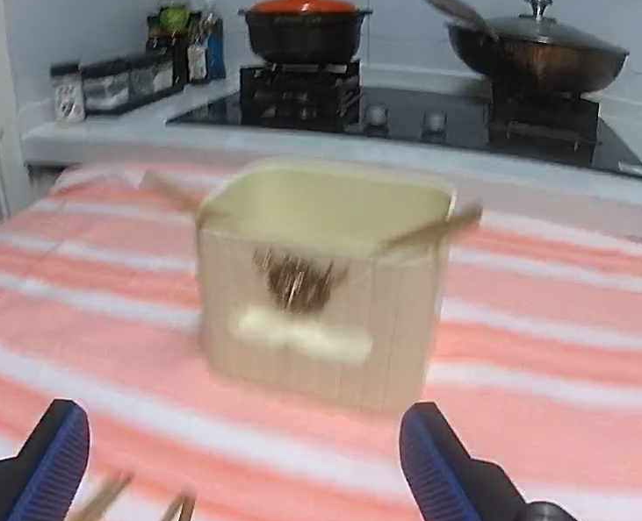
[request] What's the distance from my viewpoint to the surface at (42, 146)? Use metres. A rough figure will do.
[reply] 0.78
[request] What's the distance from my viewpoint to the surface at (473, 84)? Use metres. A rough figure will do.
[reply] 1.06
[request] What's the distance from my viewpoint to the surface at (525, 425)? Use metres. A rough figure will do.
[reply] 0.33
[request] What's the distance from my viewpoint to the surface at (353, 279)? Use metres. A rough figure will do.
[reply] 0.30
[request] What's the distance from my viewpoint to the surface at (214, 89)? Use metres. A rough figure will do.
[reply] 1.05
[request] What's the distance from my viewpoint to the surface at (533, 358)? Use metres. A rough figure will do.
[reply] 0.39
